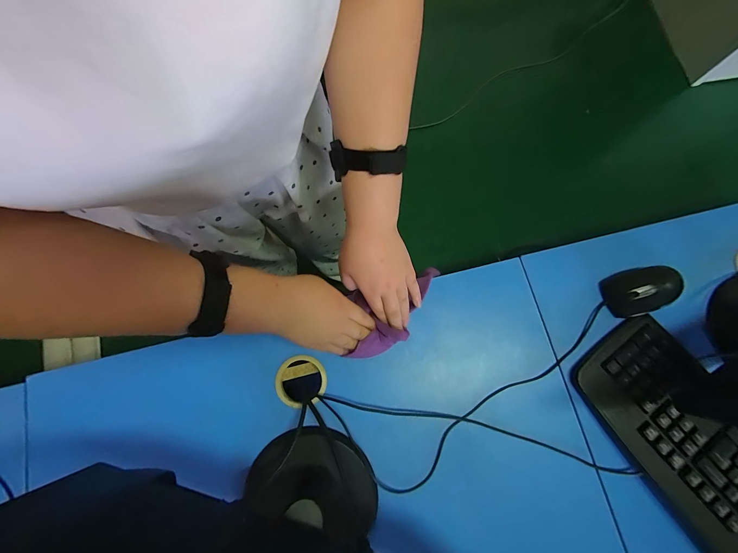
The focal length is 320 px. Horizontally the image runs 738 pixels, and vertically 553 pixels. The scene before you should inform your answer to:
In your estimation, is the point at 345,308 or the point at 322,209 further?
the point at 322,209

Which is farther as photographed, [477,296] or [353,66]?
[477,296]

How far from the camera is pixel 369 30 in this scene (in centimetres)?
26.2

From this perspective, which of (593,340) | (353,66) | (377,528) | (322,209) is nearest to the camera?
(353,66)

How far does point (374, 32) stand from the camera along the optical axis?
264mm

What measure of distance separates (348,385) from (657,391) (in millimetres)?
397

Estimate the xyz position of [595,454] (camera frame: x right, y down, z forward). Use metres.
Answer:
(0.294, 0.231, 0.412)

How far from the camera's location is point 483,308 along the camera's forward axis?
46.1 centimetres

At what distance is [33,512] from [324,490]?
0.891ft

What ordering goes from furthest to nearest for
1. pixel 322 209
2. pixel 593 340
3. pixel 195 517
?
pixel 322 209
pixel 593 340
pixel 195 517

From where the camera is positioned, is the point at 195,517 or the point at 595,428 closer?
the point at 195,517

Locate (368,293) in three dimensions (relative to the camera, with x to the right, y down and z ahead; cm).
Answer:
(0.0, 2.1, 39.6)

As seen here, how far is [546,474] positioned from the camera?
418mm

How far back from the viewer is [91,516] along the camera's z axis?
0.31 metres

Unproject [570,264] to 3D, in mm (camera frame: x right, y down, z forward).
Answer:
(300, -18, 471)

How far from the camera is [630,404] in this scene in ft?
1.34

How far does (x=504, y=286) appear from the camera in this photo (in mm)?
465

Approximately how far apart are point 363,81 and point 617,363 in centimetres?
46.3

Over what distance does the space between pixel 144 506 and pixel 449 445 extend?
351 millimetres

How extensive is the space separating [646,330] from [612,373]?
0.249 feet

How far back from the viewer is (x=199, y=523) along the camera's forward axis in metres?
0.34

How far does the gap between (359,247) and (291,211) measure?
201 millimetres

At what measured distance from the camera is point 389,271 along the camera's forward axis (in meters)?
0.38
